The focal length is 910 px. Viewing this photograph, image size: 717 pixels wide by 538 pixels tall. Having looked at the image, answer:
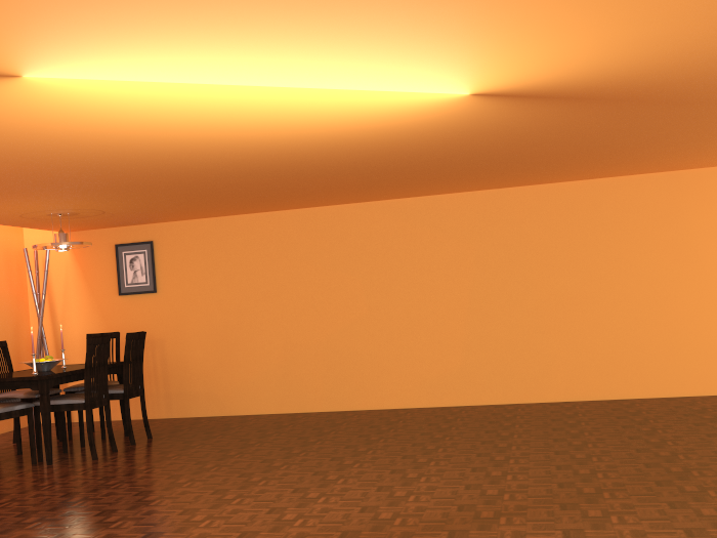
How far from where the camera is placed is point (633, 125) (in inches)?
192

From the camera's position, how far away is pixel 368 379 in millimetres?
7506

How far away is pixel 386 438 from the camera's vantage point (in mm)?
5922

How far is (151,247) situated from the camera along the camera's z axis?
7869 mm

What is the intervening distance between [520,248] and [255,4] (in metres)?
5.13

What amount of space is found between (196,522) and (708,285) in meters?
4.69

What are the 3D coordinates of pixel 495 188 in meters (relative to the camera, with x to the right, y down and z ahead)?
(1.07, -0.63, 7.27)

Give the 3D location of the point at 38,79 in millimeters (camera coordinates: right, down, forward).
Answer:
(-1053, -624, 2958)

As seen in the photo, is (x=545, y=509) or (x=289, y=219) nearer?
(x=545, y=509)

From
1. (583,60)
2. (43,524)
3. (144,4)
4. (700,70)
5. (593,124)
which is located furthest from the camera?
(593,124)

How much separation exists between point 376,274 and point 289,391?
48.9 inches

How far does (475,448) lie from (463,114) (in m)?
2.10

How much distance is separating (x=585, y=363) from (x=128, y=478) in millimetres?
3768

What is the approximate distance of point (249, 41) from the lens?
9.04 ft

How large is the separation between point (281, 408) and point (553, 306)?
7.84ft

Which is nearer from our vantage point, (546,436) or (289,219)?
(546,436)

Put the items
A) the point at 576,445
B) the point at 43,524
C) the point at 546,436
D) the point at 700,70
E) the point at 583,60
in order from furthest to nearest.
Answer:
the point at 546,436
the point at 576,445
the point at 43,524
the point at 700,70
the point at 583,60

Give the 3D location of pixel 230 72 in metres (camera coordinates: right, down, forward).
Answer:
(-0.43, -0.67, 3.09)

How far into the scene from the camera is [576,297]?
7.21m

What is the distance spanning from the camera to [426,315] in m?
7.42

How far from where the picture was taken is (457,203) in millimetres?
7397

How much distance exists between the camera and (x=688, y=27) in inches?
120

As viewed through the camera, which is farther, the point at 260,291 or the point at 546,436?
the point at 260,291
